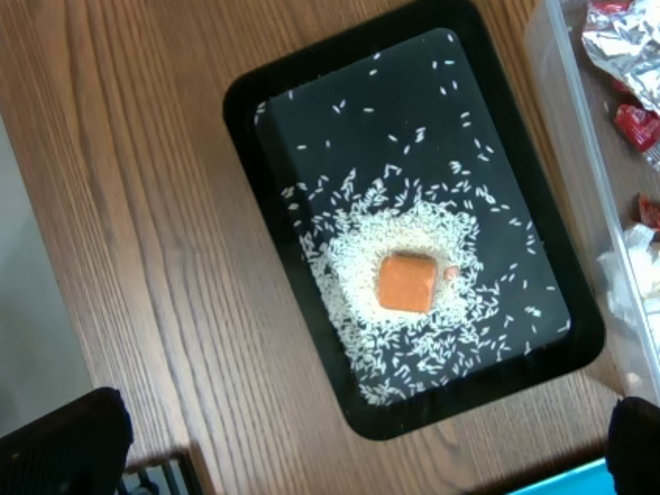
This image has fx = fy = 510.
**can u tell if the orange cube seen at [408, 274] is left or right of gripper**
Right

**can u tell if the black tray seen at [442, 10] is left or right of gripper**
Right

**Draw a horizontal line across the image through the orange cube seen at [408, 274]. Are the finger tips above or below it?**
Below

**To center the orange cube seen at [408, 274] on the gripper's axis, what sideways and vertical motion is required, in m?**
0.027m right, 0.107m down

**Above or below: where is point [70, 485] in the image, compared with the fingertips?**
Below

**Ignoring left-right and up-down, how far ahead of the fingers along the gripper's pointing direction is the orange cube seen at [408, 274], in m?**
0.237m

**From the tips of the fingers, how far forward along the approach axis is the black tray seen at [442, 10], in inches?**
13.0in

